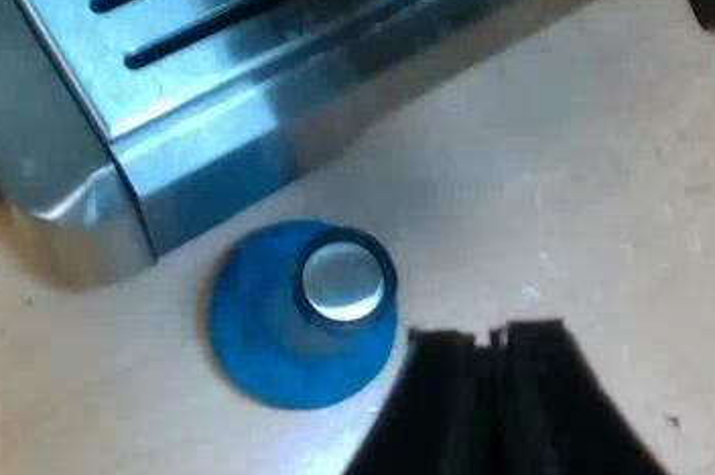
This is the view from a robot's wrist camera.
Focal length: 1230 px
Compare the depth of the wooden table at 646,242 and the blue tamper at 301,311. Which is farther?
The wooden table
